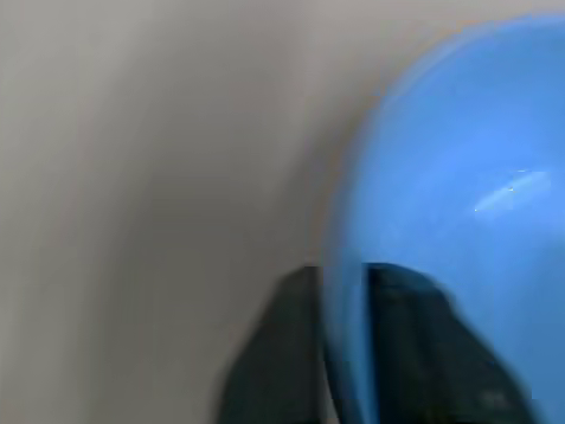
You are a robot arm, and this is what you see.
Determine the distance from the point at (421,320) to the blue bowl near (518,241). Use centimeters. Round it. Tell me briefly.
roughly 7cm
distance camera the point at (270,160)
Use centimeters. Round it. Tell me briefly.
Estimated at 15cm.
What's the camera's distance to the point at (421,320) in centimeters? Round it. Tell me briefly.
About 7cm from the camera.
